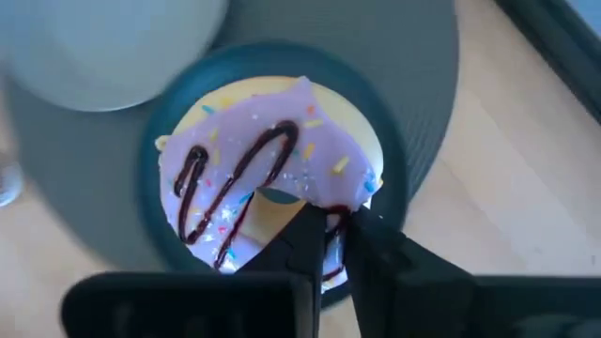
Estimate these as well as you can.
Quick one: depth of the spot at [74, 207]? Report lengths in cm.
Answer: The depth is 25.3 cm.
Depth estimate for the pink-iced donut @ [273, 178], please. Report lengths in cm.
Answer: Maybe 9.9 cm.
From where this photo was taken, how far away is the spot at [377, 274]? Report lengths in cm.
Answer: Its depth is about 6.6 cm.
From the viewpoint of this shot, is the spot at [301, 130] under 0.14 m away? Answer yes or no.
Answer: Yes.
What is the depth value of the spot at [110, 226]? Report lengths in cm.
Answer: It's roughly 25.1 cm from the lens.
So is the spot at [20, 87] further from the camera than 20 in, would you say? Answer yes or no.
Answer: No.
